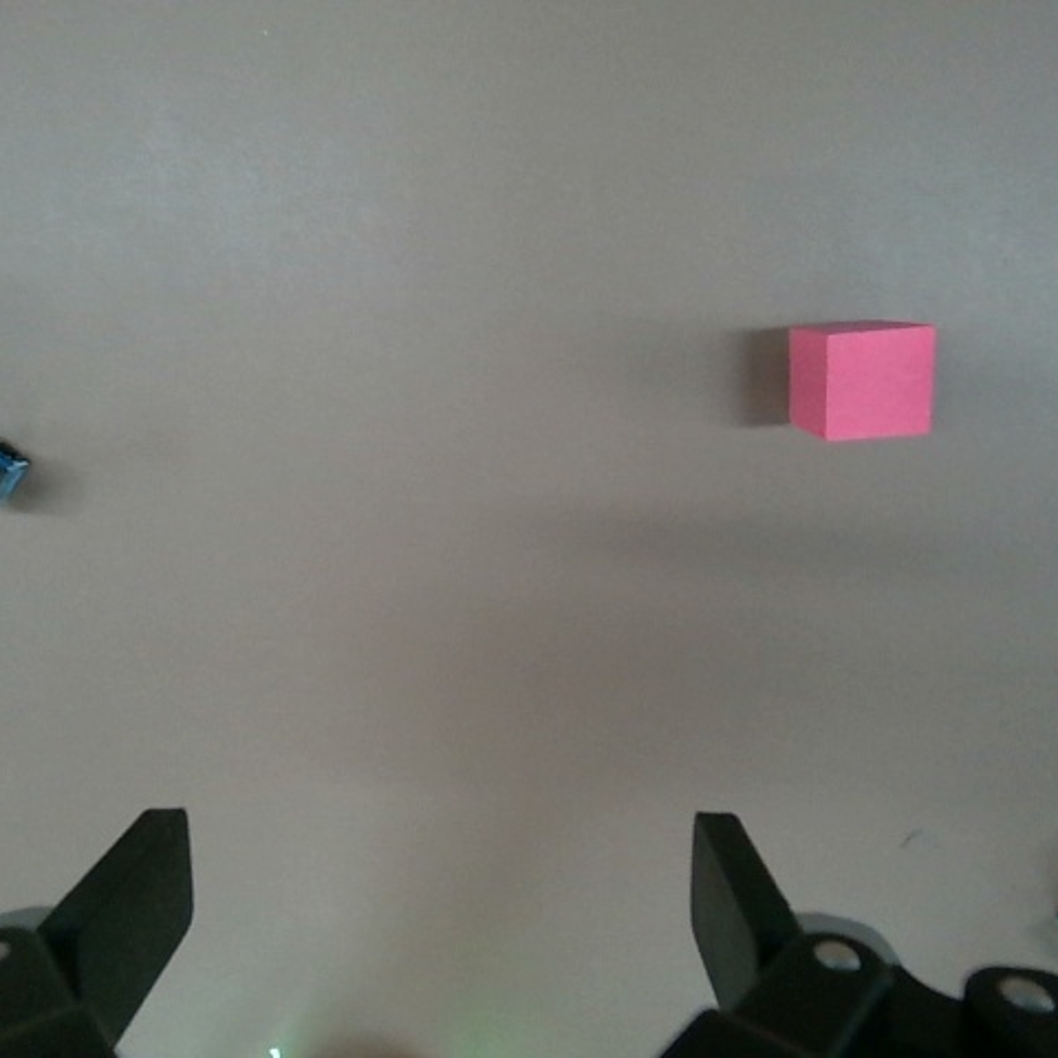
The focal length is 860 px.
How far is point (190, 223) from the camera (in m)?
0.497
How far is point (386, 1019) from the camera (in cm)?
67.7
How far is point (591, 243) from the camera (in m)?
0.502
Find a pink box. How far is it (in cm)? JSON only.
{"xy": [862, 375], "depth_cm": 46.8}
